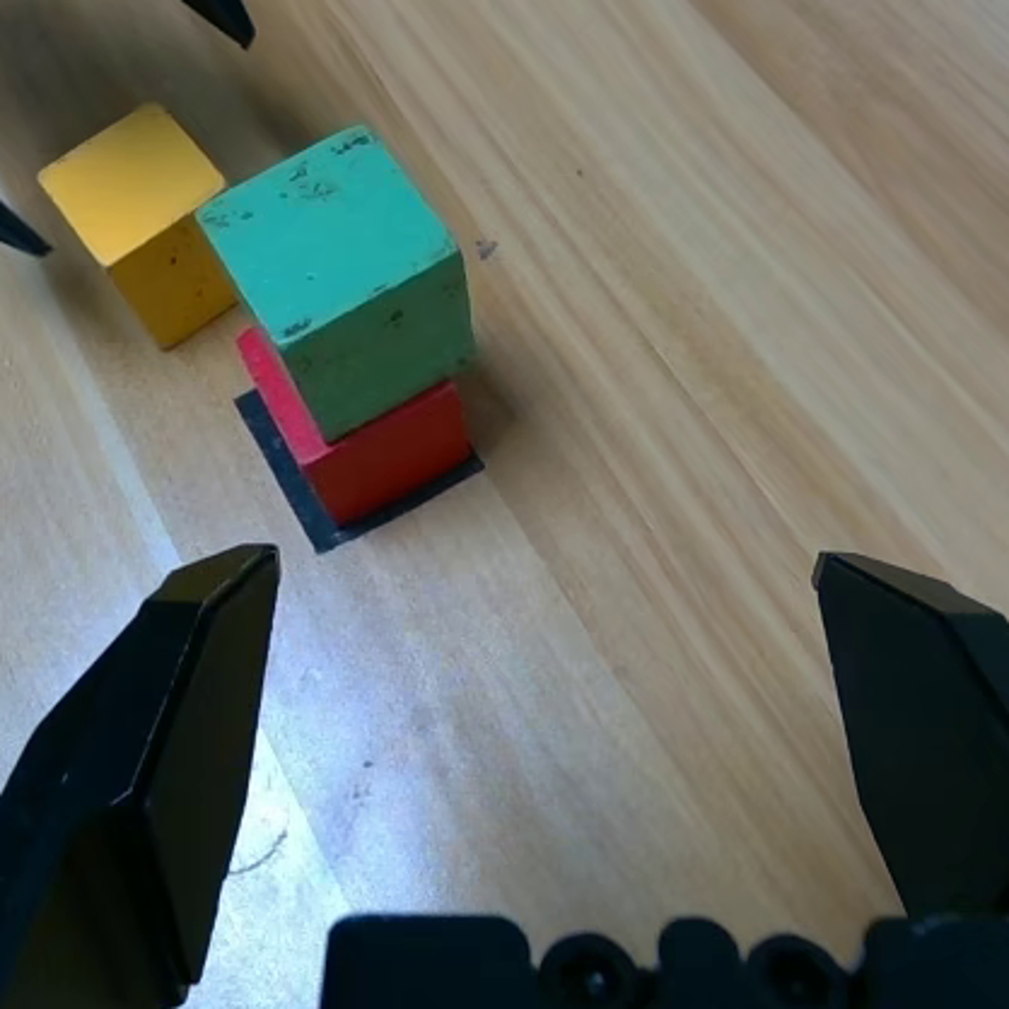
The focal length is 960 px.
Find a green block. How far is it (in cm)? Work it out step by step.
Location: (339, 252)
Opposite edges: (286, 162), (418, 392)
Apparent size = √((418 - 286)² + (392 - 162)²) = 265 px
Real size ≈ 5.4 cm
Depth = focal length × real size / apparent size = 960 × 5.4 / 265 = 19.6 cm
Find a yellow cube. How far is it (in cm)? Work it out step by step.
Location: (133, 184)
Opposite edges: (101, 264), (221, 177)
Apparent size = √((221 - 101)² + (264 - 177)²) = 148 px
Real size ≈ 3.7 cm
Depth = focal length × real size / apparent size = 960 × 3.7 / 148 = 24.0 cm
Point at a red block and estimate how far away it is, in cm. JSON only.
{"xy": [375, 464], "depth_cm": 22.9}
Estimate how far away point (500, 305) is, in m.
0.268
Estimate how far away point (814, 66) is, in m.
0.290
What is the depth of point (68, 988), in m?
0.073
